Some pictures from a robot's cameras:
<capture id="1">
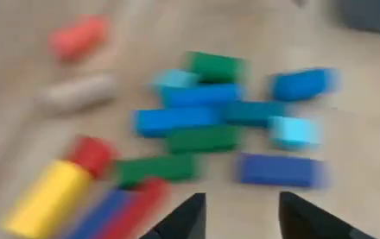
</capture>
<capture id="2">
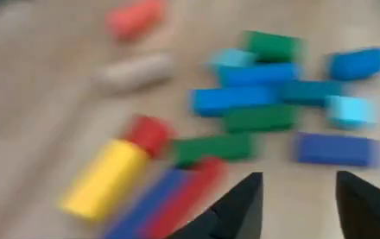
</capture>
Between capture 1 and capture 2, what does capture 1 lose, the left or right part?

Left

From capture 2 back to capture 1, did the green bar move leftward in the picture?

Yes

